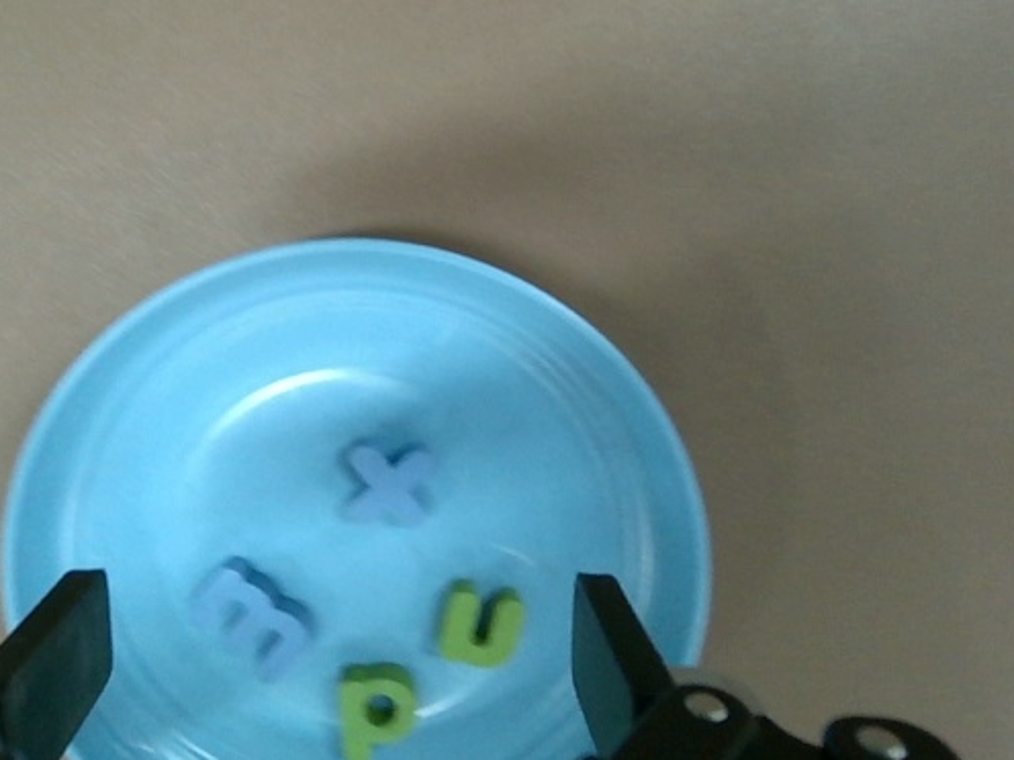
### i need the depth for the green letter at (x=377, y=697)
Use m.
It's 0.251 m away.

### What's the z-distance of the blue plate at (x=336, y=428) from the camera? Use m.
Roughly 0.239 m.

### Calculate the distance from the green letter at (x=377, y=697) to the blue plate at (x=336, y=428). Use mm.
It comes to 89 mm.

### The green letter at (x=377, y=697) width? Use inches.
The green letter at (x=377, y=697): about 0.9 in.

